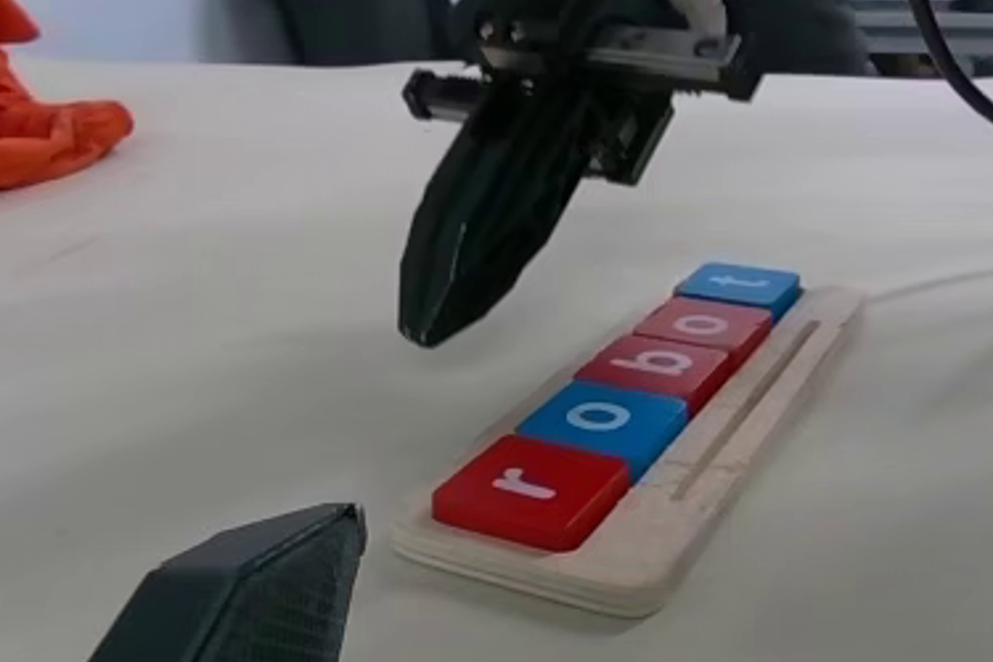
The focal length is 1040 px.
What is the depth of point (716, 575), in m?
0.194
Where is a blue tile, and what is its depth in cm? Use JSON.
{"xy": [740, 284], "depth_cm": 28.4}
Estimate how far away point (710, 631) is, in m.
0.180
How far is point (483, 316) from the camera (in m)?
0.266
